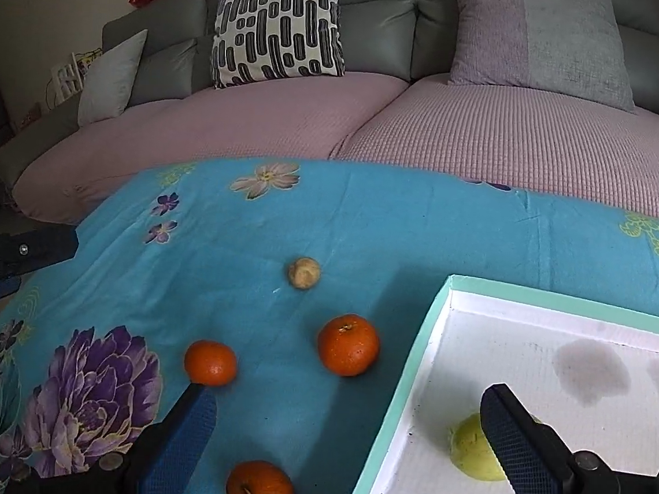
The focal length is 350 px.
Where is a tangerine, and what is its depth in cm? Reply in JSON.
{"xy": [348, 342], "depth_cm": 20.6}
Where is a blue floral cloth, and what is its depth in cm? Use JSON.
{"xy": [181, 256], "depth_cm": 32.7}
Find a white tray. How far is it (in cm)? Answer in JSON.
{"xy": [618, 387], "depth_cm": 17.3}
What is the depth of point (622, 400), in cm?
16.7
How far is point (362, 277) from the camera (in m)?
0.276
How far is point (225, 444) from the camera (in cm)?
19.4
